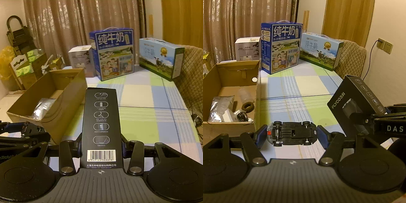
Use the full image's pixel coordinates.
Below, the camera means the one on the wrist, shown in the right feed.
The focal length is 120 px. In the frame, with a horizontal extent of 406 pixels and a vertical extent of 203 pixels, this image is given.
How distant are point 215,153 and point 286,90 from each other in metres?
0.485

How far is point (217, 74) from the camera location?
1.311 ft

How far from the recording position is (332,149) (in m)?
0.073

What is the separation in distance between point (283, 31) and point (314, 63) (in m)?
0.352

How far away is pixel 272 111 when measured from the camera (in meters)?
0.418

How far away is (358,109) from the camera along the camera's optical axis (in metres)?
0.175

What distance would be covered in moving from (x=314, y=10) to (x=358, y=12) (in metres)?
0.393

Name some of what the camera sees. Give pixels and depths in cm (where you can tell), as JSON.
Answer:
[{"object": "silver pouch", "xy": [221, 108], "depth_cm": 31.5}, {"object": "brown ring", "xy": [247, 107]}, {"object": "blue milk carton box", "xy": [281, 48], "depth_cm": 56.3}, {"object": "black toy car", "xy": [292, 134], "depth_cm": 14.1}, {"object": "quilted chair", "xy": [352, 59], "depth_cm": 95.2}, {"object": "light-blue milk box", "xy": [321, 50], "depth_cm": 71.7}]

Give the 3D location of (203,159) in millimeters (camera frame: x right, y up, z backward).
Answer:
(-60, -36, -43)

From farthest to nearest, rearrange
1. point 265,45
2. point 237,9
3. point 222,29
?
point 222,29, point 237,9, point 265,45

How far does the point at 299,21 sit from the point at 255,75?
1.109 metres

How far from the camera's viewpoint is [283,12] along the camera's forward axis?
1.177 metres

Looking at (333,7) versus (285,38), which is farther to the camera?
(333,7)

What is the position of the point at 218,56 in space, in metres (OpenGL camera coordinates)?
(-1.266, 0.679, -1.276)

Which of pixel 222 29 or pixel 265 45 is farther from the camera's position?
pixel 222 29

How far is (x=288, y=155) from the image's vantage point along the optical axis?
30.2 cm

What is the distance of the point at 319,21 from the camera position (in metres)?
0.770

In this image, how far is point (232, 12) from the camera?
924 mm
